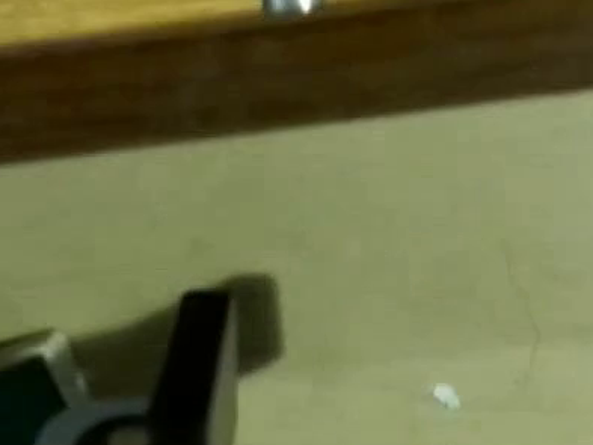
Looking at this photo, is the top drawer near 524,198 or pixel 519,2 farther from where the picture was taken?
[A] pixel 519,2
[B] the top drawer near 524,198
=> B
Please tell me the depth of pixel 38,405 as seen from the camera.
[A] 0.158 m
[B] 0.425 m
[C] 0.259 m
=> C
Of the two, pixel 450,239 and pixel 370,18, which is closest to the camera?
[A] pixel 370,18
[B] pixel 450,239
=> A
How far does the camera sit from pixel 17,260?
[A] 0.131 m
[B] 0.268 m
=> B
